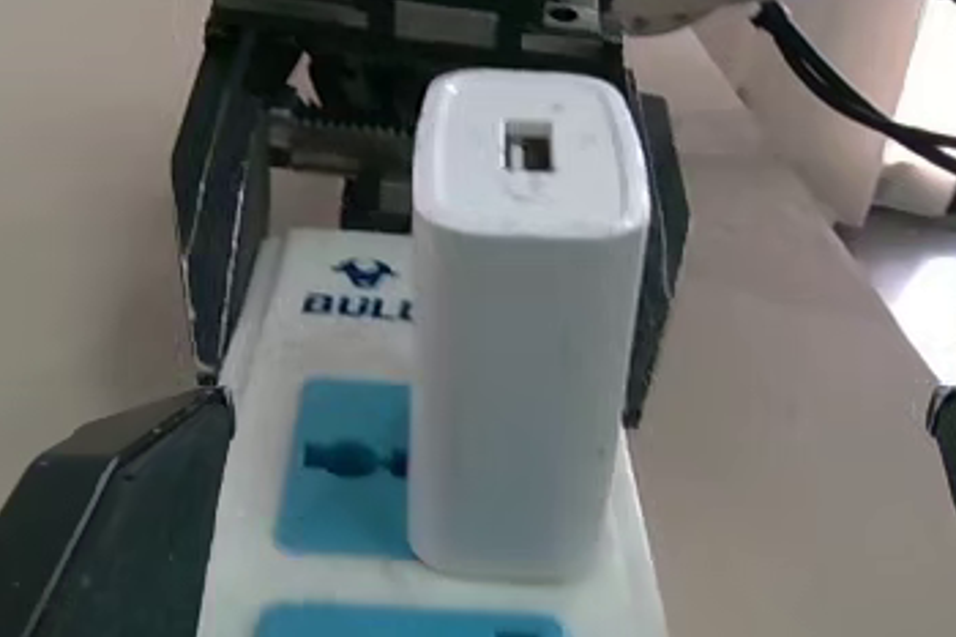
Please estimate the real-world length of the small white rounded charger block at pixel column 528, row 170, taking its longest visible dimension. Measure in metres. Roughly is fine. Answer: about 0.06 m
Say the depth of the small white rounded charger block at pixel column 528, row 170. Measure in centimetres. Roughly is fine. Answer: about 12 cm
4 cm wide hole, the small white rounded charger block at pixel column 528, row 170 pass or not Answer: yes
